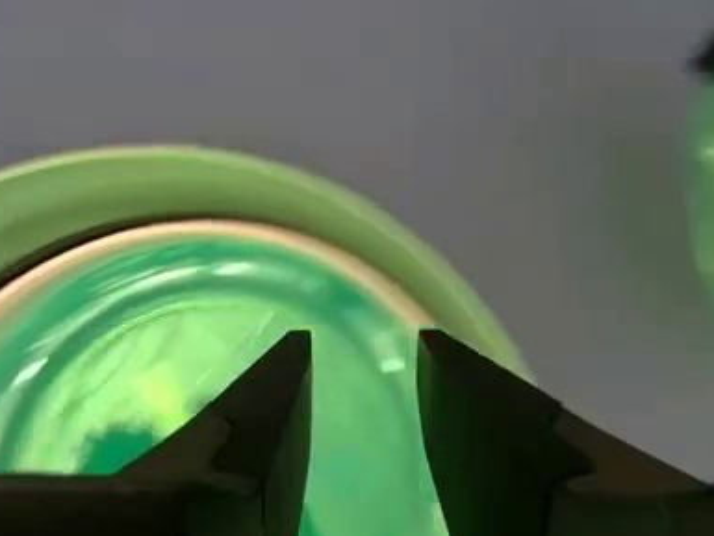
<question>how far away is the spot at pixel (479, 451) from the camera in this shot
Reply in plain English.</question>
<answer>In this image, the depth of the spot at pixel (479, 451) is roughly 79 millimetres.</answer>
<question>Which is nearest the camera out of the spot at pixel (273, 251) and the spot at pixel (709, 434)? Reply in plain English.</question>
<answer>Between the spot at pixel (273, 251) and the spot at pixel (709, 434), the one closer to the camera is the spot at pixel (273, 251).</answer>
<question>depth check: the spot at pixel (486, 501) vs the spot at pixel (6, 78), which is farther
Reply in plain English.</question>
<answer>Seen from the camera, of the spot at pixel (486, 501) and the spot at pixel (6, 78) the further one is the spot at pixel (6, 78).</answer>
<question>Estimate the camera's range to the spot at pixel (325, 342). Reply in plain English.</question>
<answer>The z-distance from the camera to the spot at pixel (325, 342) is 213 millimetres.</answer>
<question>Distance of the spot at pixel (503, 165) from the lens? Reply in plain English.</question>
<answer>The spot at pixel (503, 165) sits 298 millimetres from the camera.</answer>
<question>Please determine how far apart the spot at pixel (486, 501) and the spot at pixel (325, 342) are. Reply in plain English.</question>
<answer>Measured in 3D, the distance from the spot at pixel (486, 501) to the spot at pixel (325, 342) is 139 millimetres.</answer>
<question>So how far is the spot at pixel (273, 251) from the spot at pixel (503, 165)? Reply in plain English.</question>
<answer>Measured in 3D, the distance from the spot at pixel (273, 251) to the spot at pixel (503, 165) is 144 millimetres.</answer>
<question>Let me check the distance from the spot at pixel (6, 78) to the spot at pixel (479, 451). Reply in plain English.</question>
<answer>The 3D distance between the spot at pixel (6, 78) and the spot at pixel (479, 451) comes to 236 millimetres.</answer>
